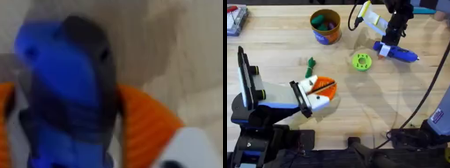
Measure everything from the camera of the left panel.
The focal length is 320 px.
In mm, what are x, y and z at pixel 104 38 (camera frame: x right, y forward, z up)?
(-4, 170, 24)

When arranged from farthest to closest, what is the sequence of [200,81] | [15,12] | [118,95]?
[200,81]
[118,95]
[15,12]

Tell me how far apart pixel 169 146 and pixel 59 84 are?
0.209ft

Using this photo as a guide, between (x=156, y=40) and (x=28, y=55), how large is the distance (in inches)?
2.80

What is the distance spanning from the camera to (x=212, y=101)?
22.6cm

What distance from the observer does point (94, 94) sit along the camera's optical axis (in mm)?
171

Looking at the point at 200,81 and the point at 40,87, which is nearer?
the point at 40,87

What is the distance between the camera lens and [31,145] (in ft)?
0.62

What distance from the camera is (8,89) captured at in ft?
0.57

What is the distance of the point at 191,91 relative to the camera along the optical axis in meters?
0.22

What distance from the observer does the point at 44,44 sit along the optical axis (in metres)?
0.16

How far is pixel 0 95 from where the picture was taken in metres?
0.17

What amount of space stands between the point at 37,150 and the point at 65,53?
0.07 metres

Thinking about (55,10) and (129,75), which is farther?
(129,75)

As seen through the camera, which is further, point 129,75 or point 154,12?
point 129,75

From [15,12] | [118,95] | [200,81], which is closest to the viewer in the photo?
[15,12]

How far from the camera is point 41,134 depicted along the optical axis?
0.18 metres

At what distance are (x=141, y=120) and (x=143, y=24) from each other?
2.05 inches

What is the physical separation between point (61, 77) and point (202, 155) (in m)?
0.08

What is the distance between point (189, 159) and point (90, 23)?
0.09 metres

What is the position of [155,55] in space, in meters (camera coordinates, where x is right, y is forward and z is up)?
(0.025, 0.192, 0.016)

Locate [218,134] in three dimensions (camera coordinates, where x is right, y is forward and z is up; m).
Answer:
(0.077, 0.251, -0.037)

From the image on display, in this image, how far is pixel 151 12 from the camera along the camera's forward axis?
0.17 m
